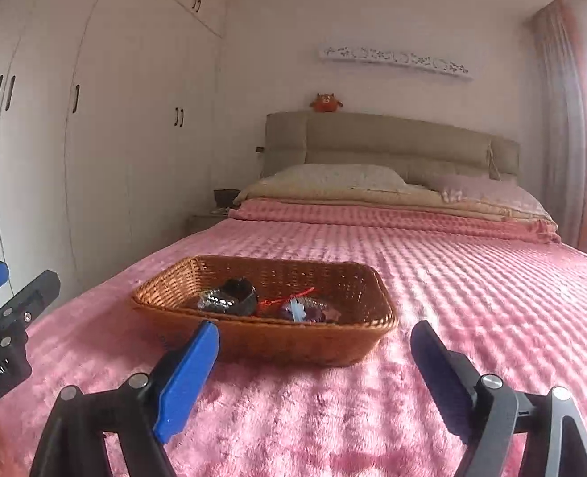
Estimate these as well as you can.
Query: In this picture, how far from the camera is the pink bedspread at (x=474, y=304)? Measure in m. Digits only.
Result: 0.375
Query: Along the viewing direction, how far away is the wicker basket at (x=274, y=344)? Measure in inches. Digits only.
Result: 9.7
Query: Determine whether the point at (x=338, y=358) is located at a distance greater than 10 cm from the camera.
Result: Yep.
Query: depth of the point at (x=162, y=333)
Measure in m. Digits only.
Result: 0.270
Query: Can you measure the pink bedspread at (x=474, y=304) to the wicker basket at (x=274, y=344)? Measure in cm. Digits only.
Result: 34.4
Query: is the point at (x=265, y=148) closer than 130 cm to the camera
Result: Nope.
